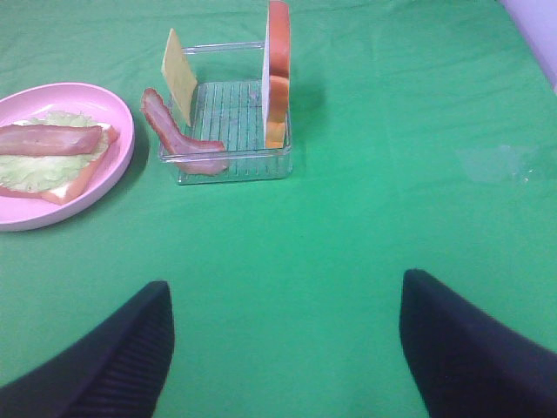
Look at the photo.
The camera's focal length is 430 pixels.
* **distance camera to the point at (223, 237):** 42 cm
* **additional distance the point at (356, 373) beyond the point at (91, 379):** 26 cm
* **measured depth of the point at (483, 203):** 43 cm
